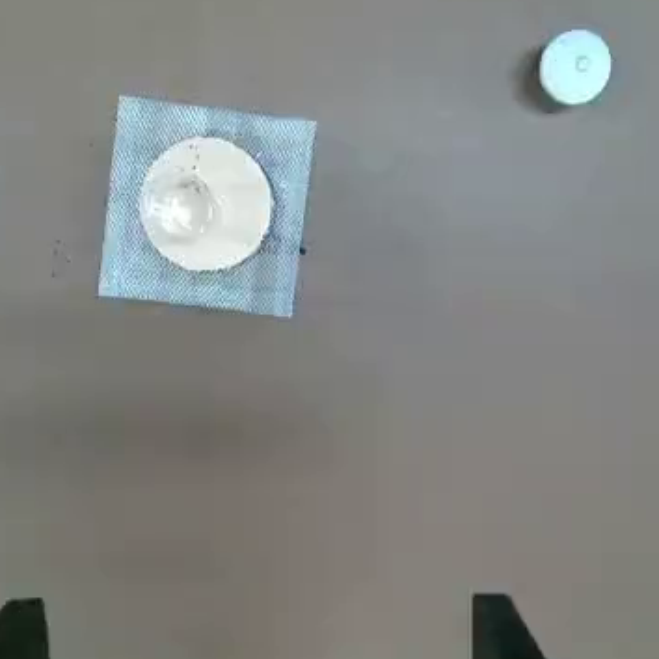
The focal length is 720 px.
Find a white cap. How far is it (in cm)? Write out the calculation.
Position in the image: (574, 64)
Edge pixels: (576, 30), (576, 105)
Size in pixels = 105 - 30 = 75 px
True size ~ 5.2 cm
Distance = focal length * true size / size in pixels = 720 * 5.2 / 75 = 49.9 cm
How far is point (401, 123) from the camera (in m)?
0.57
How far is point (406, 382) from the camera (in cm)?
60.2
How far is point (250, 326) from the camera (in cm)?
59.8
